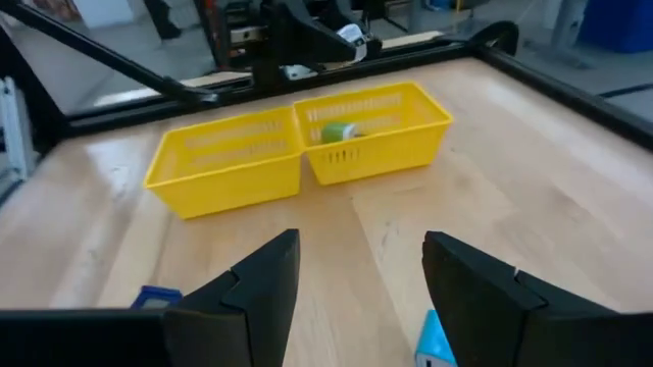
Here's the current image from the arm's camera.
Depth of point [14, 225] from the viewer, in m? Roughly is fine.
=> around 0.37 metres
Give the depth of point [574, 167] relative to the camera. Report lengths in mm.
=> around 324 millimetres
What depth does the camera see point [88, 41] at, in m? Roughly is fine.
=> around 0.47 metres
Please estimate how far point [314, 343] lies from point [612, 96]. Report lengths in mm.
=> around 2499 millimetres
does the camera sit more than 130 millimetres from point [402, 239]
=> yes
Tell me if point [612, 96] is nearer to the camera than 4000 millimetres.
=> yes
